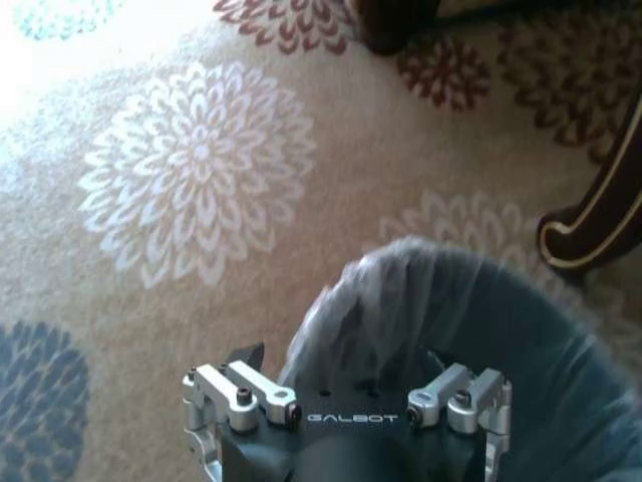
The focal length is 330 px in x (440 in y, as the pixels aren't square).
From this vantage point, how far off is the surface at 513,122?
It's 749 millimeters away.
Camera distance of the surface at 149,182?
Close to 664 millimeters.
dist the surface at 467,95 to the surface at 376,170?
I'd say 301 millimeters.
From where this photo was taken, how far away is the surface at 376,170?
Somewhere near 682 millimeters.
